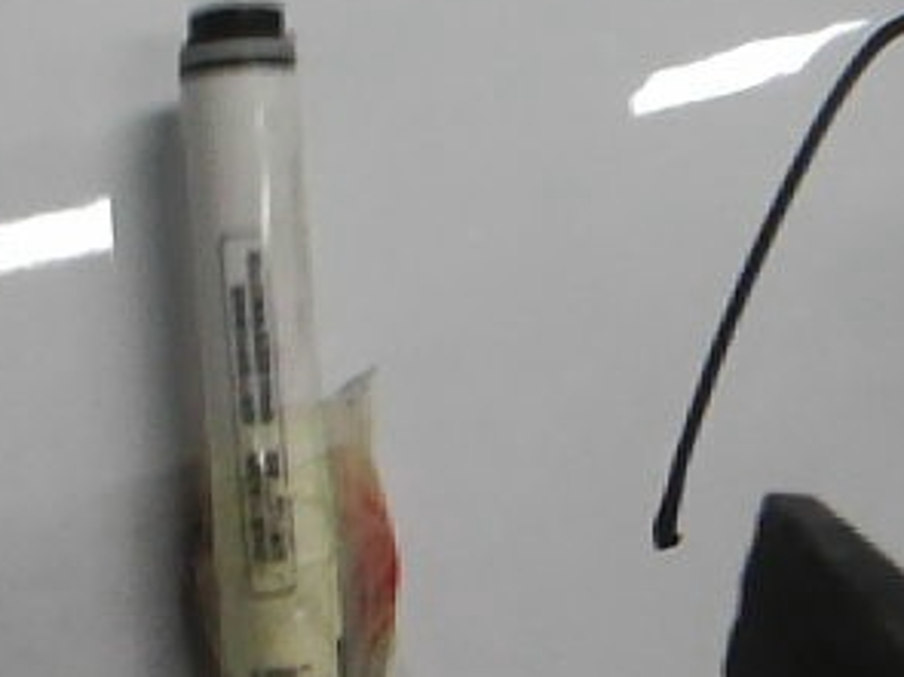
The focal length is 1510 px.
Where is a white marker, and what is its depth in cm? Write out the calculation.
Location: (274, 506)
Edge pixels: (209, 486), (331, 477)
Span in the image = √((331 − 209)² + (486 − 477)²) = 122 px
True span ≈ 1.5 cm
Depth = focal length × true span ÷ span in the image = 1510 × 1.5 ÷ 122 = 18.6 cm
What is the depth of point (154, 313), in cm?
20.6
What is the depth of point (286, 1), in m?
0.218
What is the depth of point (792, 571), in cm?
10.2
